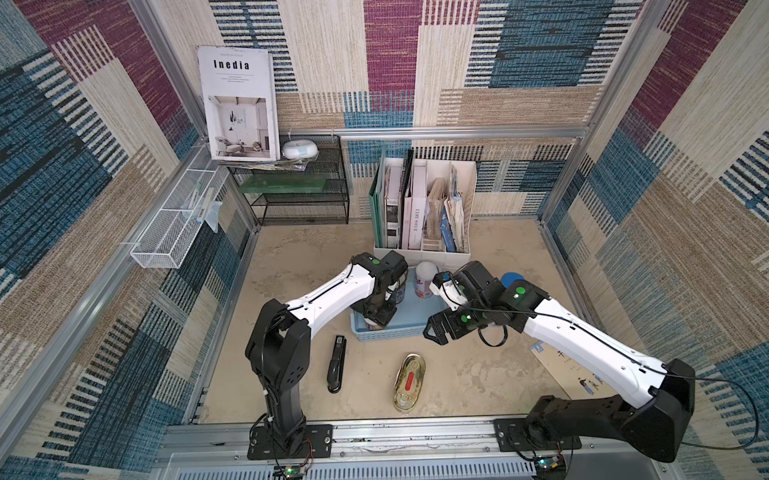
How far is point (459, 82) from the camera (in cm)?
85.8
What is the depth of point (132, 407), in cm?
67.6
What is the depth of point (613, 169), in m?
0.885
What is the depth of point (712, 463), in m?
0.643
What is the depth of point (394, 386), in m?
0.803
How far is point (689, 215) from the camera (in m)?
0.665
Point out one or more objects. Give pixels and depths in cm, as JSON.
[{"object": "pink book", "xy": [414, 216], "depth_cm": 97.7}, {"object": "white round device", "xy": [297, 149], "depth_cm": 86.9}, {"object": "black wire shelf", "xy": [307, 183], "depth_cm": 104.8}, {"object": "black stapler", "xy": [335, 373], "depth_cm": 81.6}, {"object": "green tray on shelf", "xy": [295, 183], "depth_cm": 104.1}, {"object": "green folder", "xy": [377, 195], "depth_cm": 86.7}]
